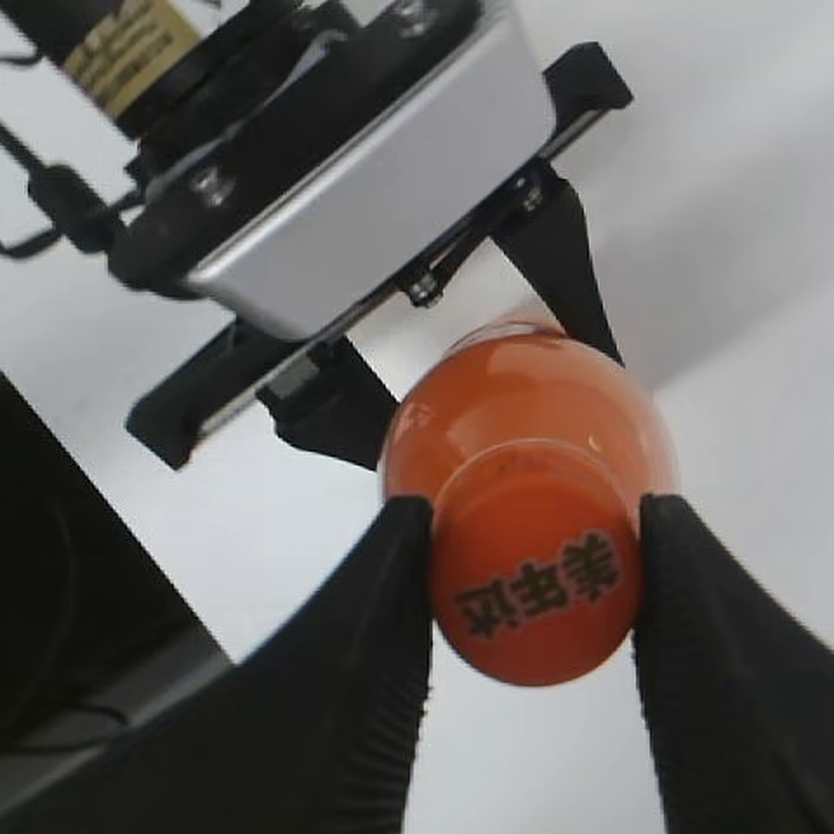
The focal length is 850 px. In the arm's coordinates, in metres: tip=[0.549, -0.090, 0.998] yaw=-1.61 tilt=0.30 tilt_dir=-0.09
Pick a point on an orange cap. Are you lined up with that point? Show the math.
Orange cap: at (534, 591)
Spot straight below the gripper: (537, 563)
Error right in the picture: about 0.000 m
Error up in the picture: about -0.001 m
Picture right, in the arm's axes = (cos(yaw), sin(yaw)) = (cos(-1.61), sin(-1.61)) = (-0.039, -0.999)
Picture up, in the arm's axes = (-sin(yaw), cos(yaw)) = (0.999, -0.039)
Move = error right * picture right + error up * picture up = 0.000 * (-0.039, -0.999) + (-0.001) * (0.999, -0.039) = (-0.001, 0.000) m
Target = tip + move = (0.549, -0.090) + (-0.001, 0.000) = (0.548, -0.090) m
Length of the move = sqrt((-0.001)^2 + 0.000^2) = 0.001 m
Lined up (within 0.02 m)? 0.001 < 0.02, so yes
